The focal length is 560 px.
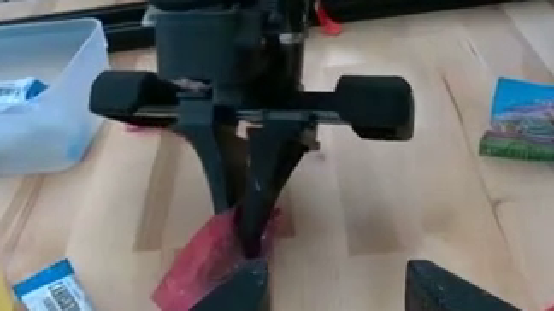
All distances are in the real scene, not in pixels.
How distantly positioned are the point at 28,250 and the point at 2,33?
0.220 meters

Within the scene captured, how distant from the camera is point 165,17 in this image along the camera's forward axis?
26.3 cm

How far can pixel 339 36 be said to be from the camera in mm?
524

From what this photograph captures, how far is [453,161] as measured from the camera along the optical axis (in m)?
0.361

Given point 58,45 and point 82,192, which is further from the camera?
point 58,45

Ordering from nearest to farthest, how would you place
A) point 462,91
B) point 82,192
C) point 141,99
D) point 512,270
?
point 512,270 < point 141,99 < point 82,192 < point 462,91

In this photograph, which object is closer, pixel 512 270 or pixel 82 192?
pixel 512 270

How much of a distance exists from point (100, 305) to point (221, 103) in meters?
0.131

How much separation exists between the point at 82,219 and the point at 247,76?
17.3 centimetres

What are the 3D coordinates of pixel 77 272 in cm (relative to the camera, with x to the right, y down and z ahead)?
(-11.8, 7.0, 32.7)

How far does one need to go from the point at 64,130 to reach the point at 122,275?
0.132 meters

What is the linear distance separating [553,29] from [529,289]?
0.972ft

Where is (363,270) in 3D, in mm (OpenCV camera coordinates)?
(47, 63, 300)

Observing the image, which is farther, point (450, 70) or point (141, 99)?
point (450, 70)

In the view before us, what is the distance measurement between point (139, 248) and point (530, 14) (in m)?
0.405

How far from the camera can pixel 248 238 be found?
308 mm

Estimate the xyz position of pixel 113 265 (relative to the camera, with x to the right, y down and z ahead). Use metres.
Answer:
(-0.097, 0.066, 0.329)

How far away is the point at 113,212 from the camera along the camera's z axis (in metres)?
0.366

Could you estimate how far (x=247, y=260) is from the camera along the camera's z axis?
31.2 centimetres

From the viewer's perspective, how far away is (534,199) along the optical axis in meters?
0.324

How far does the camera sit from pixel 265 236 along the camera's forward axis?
32.9 cm

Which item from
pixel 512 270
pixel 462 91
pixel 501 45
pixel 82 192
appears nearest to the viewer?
pixel 512 270

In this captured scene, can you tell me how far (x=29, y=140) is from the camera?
399mm
